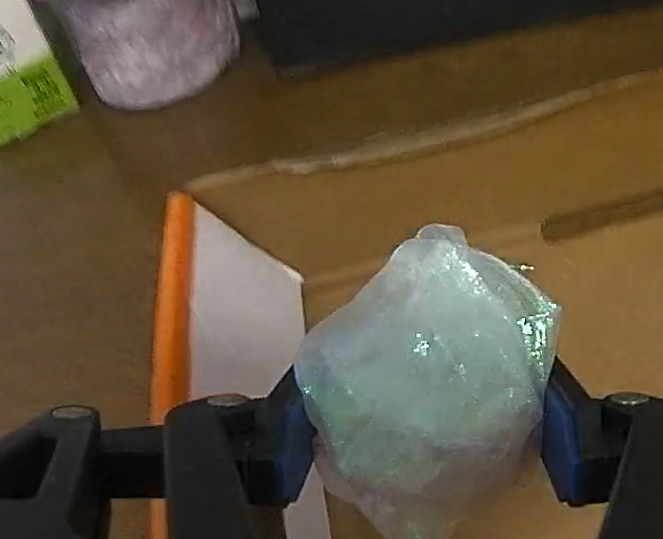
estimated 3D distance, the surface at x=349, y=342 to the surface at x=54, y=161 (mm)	366
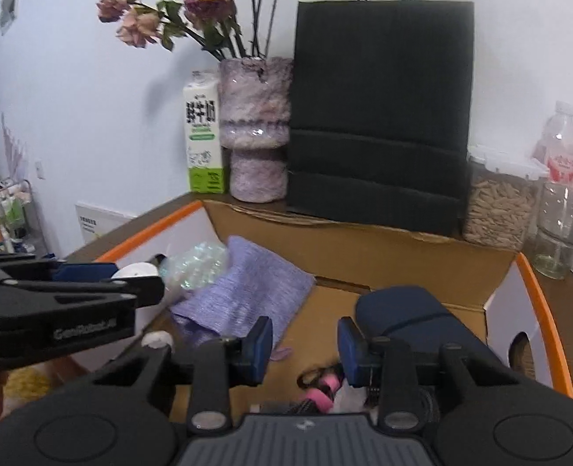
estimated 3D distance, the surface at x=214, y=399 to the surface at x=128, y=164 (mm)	946
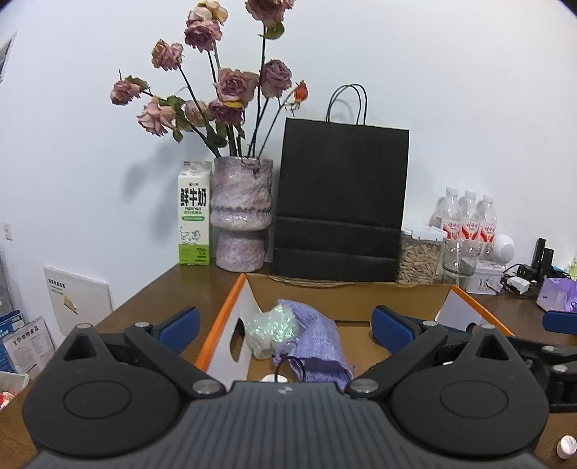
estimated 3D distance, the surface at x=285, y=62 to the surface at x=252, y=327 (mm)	599
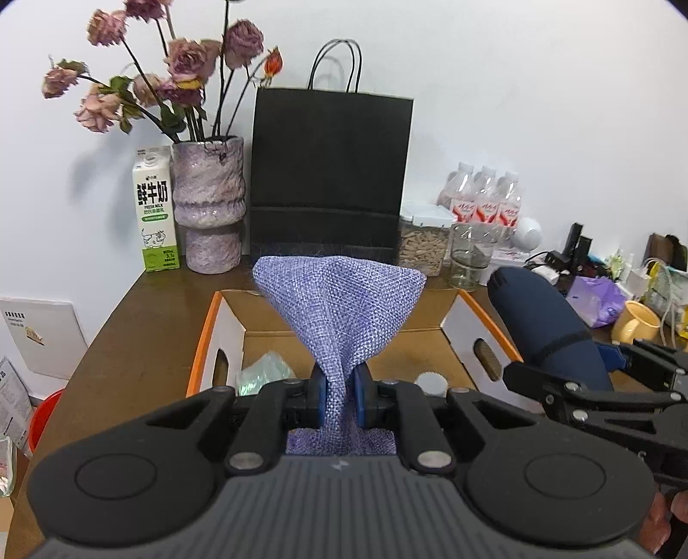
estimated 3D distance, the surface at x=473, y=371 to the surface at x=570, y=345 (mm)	240
